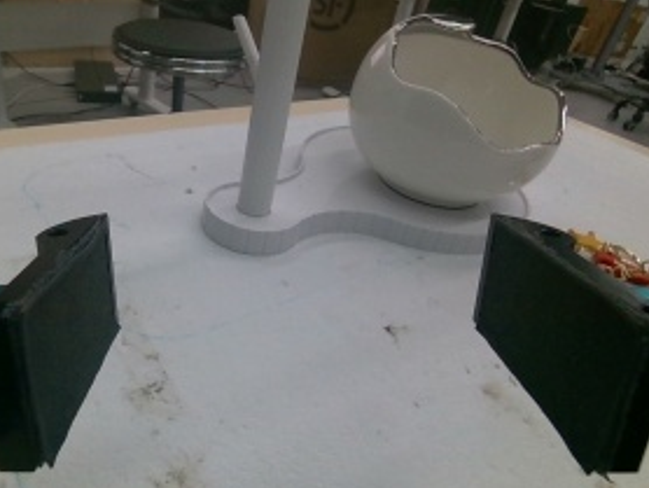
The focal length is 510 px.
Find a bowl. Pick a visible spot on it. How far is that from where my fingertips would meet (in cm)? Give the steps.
Where the fingertips would meet: pixel (295, 274), depth ≈ 11.4 cm
Bowl: pixel (456, 110), depth ≈ 27.5 cm
Ahead = object depth - fingertip depth = 27.5 - 11.4 = 16.1 cm
Right of the fingertips ≈ 10.2 cm
Down from the fingertips ≈ -7.8 cm
Distance = √(ahead² + right² + down²) = √(16.1² + 10.2² + (-7.8)²) = 20.6 cm
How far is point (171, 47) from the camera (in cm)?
106.1
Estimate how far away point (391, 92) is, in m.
0.29
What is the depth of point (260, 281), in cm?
26.6
